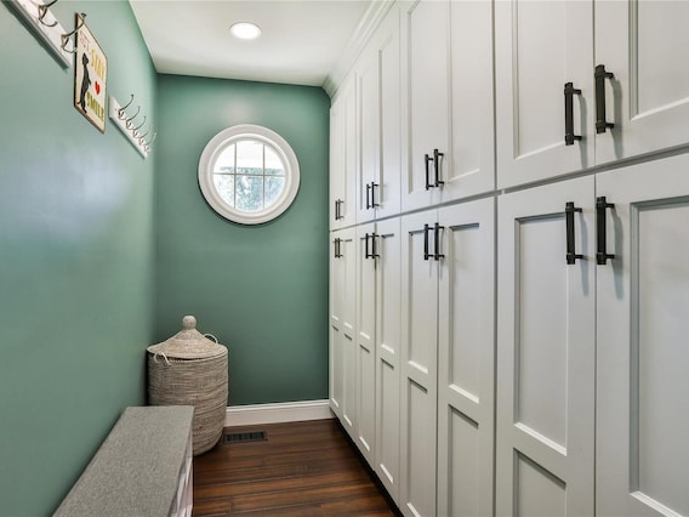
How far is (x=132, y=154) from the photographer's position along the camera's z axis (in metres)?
2.18

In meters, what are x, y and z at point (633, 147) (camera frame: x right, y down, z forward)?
(0.54, -0.21, 0.82)

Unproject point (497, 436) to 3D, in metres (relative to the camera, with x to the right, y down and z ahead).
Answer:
(0.43, 0.50, 1.23)

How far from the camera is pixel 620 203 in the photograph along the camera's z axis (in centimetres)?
86

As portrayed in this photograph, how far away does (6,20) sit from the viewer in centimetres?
89

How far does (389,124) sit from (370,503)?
6.10 ft

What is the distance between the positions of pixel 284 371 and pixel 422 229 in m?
1.97

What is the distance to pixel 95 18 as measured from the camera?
1544mm

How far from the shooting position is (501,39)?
1207mm

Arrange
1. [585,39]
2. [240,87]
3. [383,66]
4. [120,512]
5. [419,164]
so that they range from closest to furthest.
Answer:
1. [585,39]
2. [120,512]
3. [419,164]
4. [383,66]
5. [240,87]

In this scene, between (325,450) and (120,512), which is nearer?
(120,512)

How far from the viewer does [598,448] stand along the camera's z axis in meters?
0.90

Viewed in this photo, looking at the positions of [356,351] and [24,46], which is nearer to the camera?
[24,46]

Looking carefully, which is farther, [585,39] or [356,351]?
[356,351]

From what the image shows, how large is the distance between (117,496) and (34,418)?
1.19ft

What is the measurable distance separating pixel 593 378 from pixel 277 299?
8.33 feet

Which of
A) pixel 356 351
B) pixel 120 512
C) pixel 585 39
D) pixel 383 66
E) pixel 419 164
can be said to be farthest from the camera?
pixel 356 351

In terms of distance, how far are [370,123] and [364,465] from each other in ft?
6.37

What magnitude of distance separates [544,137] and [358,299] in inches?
64.0

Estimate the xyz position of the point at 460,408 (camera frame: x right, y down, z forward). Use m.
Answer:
(0.38, 0.49, 1.43)

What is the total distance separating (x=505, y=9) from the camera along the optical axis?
3.93 ft

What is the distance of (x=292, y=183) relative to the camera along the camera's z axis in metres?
3.24

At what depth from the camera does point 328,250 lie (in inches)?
131
